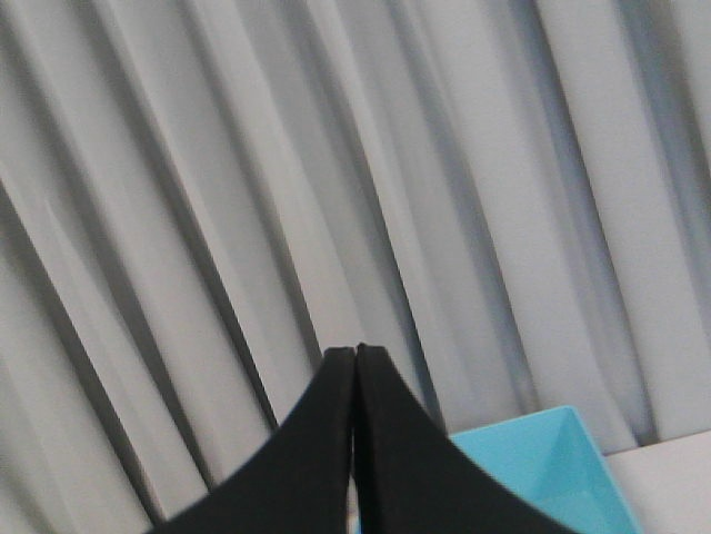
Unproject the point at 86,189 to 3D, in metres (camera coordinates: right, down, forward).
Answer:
(-0.333, -0.080, 0.691)

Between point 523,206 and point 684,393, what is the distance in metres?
0.29

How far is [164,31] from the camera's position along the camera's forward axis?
626 mm

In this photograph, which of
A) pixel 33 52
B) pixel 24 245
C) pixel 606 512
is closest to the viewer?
pixel 606 512

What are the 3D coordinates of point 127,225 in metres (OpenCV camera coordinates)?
(-0.272, -0.035, 0.666)

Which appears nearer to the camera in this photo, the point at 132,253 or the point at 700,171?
the point at 700,171

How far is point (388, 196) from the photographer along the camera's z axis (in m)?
0.62

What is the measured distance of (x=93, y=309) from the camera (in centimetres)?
70.1

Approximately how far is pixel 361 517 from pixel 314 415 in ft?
0.09

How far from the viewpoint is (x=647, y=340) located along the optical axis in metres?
0.63

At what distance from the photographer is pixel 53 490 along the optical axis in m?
0.81

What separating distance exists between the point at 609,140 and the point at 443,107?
0.579ft

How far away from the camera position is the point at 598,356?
63.8 cm

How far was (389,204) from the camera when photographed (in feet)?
2.04

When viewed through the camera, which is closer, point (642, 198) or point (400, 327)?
point (642, 198)

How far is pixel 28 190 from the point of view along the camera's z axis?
0.68 meters

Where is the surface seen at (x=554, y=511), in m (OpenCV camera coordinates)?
(0.219, 0.278, 0.597)

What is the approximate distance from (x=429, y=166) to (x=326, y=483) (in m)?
0.58

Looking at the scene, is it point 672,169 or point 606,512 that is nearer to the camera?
point 606,512

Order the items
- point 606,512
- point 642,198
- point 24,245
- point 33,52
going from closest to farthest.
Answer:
point 606,512 → point 642,198 → point 33,52 → point 24,245

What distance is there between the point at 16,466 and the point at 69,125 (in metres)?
0.52

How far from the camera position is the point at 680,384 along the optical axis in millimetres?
633

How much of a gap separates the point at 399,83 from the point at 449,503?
22.92 inches
